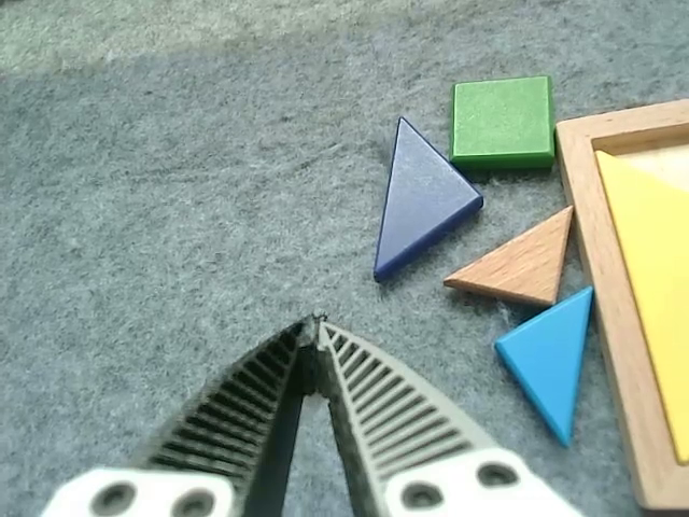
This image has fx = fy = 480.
1. At what distance from the camera does the green square located at [503, 121] appear in mm? Format: JSON
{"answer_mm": 171}
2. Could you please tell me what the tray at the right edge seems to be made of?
Light-coloured wood
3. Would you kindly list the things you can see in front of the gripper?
Green block, dark blue, light blue, brown and yellow pieces, tray
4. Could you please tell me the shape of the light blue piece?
A triangle
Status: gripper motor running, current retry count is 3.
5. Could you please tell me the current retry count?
The current retry count is 3.
6. I'd like the distance from the camera to the purple triangle located at [422, 200]. Use mm. Format: JSON
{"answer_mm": 169}
7. what depth is the blue triangle located at [549, 357] at
Use mm. Format: JSON
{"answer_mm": 141}
